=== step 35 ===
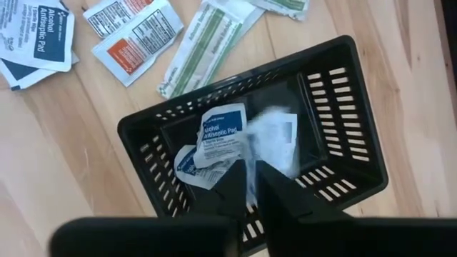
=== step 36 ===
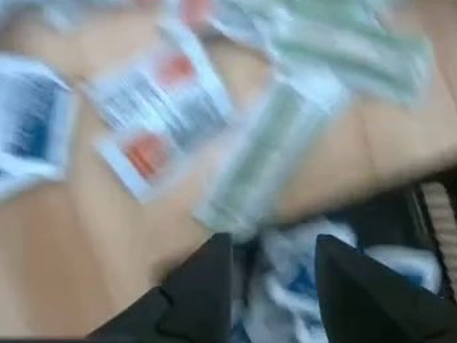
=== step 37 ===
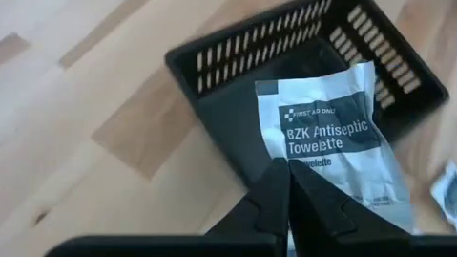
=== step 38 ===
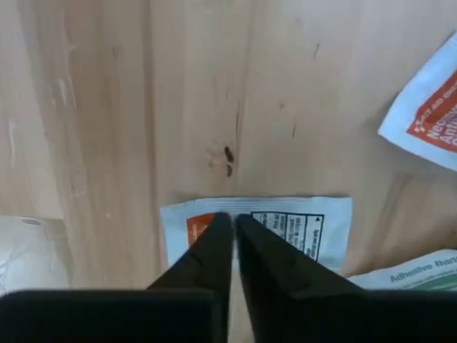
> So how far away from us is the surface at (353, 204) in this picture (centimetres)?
approx. 11.3 cm
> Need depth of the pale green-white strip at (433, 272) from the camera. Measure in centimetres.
approx. 11.8 cm
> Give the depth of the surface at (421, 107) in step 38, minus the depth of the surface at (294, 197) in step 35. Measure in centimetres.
2.7 cm
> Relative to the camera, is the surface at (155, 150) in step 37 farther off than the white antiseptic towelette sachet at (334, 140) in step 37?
yep
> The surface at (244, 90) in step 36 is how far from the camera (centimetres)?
approx. 21.2 cm
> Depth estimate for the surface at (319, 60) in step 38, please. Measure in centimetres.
approx. 9.0 cm
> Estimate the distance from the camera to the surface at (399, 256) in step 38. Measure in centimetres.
approx. 12.4 cm
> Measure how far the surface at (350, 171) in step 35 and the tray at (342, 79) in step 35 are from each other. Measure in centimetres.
approx. 7.4 cm
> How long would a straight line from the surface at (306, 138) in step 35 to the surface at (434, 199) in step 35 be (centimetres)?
approx. 16.0 cm
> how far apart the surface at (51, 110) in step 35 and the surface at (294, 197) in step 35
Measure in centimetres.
approx. 18.3 cm
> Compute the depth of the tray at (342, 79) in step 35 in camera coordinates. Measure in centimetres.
approx. 16.6 cm
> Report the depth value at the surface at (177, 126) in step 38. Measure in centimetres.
approx. 9.9 cm
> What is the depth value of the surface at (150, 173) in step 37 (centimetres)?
approx. 20.3 cm
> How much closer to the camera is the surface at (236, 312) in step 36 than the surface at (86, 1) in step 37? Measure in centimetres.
3.9 cm
